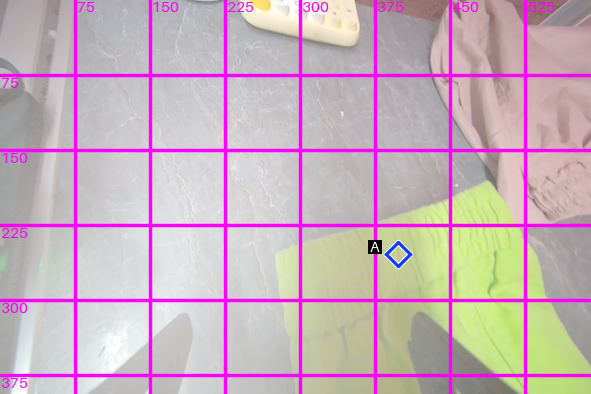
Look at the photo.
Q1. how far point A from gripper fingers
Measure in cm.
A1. 9.1 centimeters

